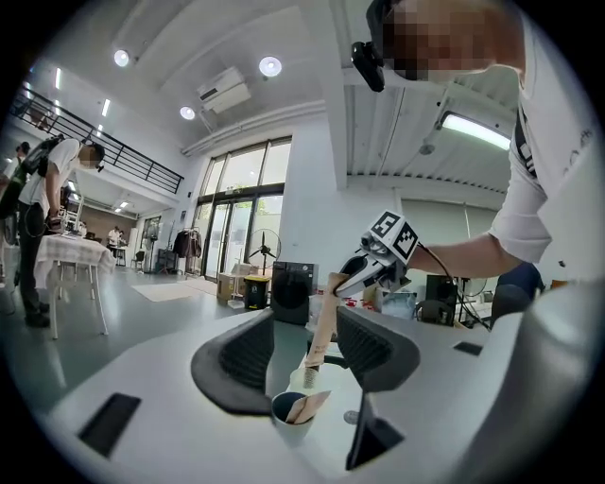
Straight-line distance, the spot at pixel (322, 262) to the spot at pixel (223, 168) in feet? Format: JSON
Answer:
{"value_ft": 14.2}
How far does the spot at pixel (297, 258) lie from the point of view of this shot in feet? Format: JSON
Answer:
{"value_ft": 8.8}
Where along the depth axis is the spot at pixel (322, 262), counting from the camera in feet? Format: JSON
Answer:
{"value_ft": 8.3}
